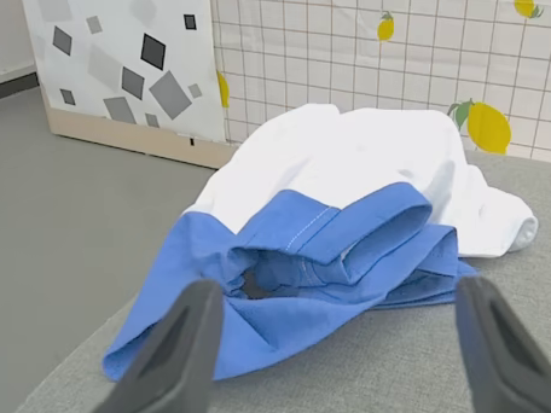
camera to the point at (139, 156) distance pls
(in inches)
Approximately 58.7 in
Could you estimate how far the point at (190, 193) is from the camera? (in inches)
Approximately 50.9 in
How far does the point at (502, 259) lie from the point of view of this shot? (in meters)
Approximately 0.384 m
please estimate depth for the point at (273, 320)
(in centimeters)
Approximately 30.3 cm
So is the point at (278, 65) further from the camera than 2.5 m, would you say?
Nope
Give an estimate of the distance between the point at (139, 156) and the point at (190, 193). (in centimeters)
Approximately 26.6 cm
